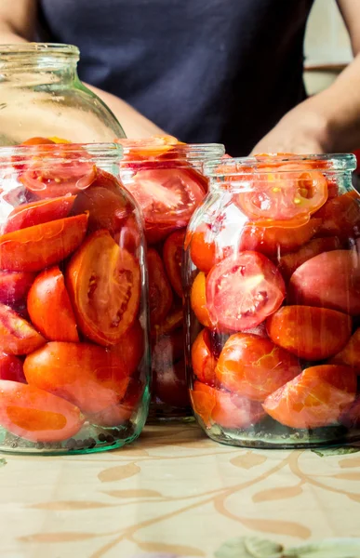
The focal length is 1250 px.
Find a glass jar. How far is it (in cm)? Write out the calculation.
Position in the image: (165, 234)
Edge pixels: (165, 137), (167, 418)
Size in the image = sqrt((167 - 165)^2 + (418 - 137)^2) = 281 px
Physical size ≈ 17.1 cm
Depth = focal length * physical size / size in the image = 1250 * 17.1 / 281 = 76.1 cm
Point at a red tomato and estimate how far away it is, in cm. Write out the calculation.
Position in the image: (103, 288)
Edge pixels: (99, 231), (109, 344)
Size in the image = sqrt((109 - 99)^2 + (344 - 231)^2) = 113 px
Physical size ≈ 6.3 cm
Depth = focal length * physical size / size in the image = 1250 * 6.3 / 113 = 69.7 cm
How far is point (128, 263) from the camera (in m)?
0.70
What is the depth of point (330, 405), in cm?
68.9
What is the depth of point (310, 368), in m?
0.68
